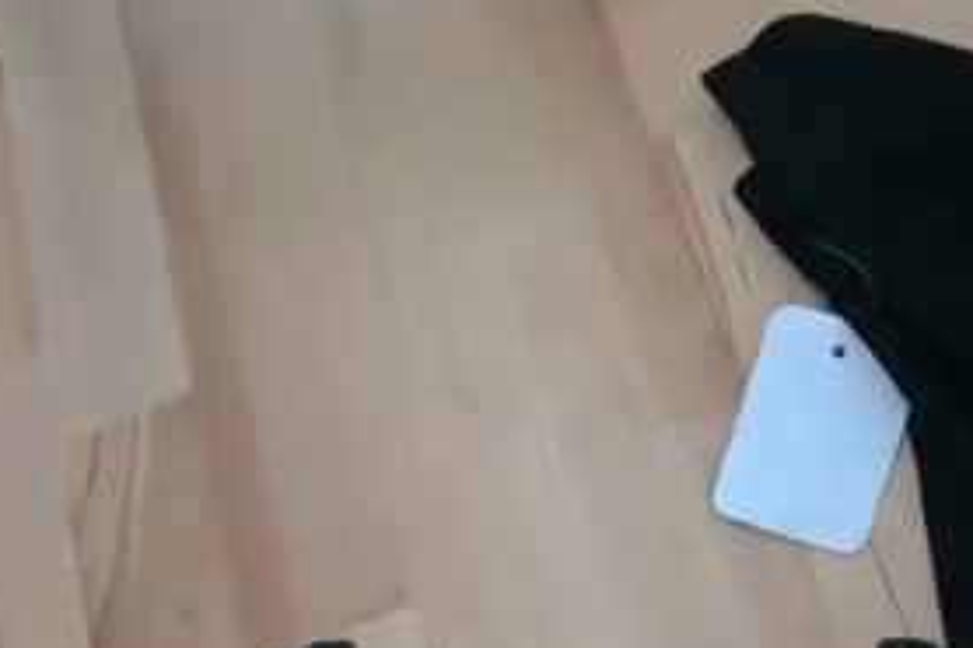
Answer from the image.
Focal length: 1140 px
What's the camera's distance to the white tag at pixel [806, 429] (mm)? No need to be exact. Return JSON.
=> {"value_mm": 259}
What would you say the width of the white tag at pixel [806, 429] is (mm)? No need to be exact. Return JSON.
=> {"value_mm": 37}
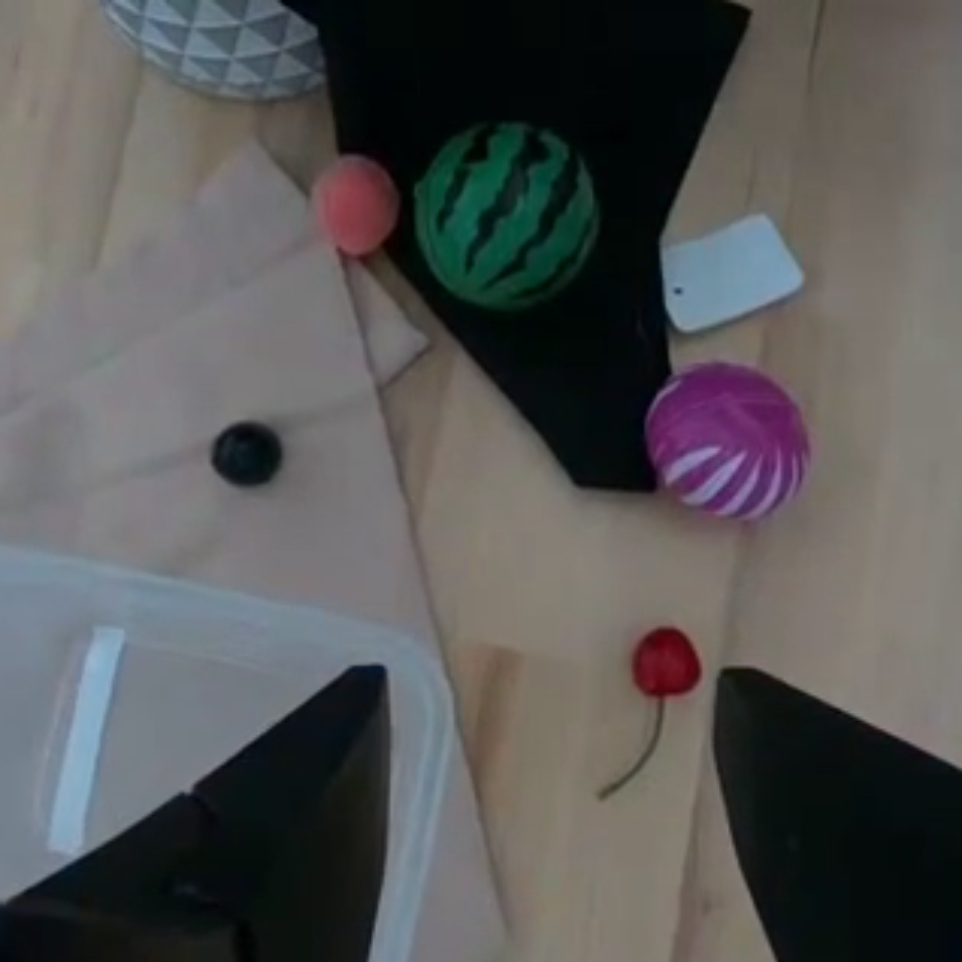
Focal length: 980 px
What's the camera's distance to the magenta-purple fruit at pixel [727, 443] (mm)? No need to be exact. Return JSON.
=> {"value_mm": 308}
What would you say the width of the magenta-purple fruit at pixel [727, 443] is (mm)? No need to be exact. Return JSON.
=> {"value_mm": 52}
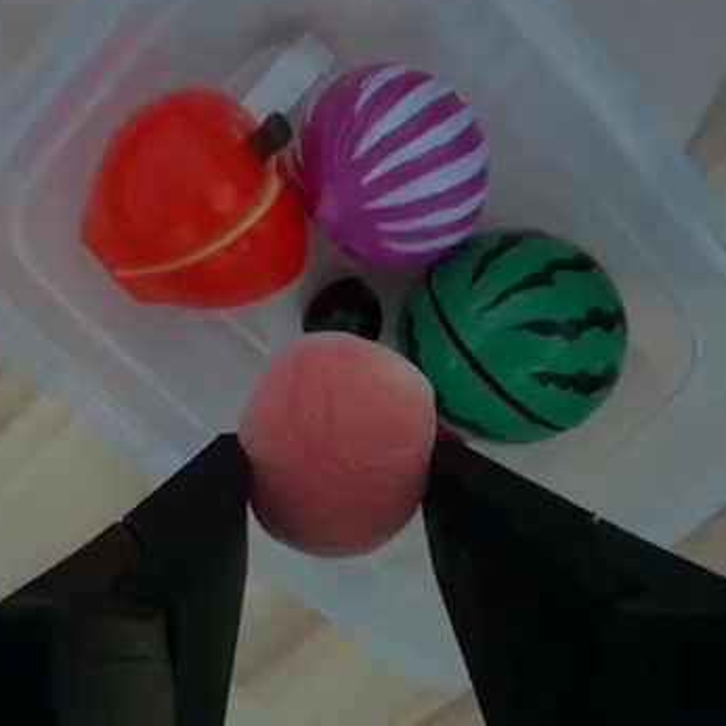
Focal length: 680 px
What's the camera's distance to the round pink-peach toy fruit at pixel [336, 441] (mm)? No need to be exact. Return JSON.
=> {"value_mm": 97}
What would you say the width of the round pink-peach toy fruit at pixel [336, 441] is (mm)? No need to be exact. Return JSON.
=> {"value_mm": 28}
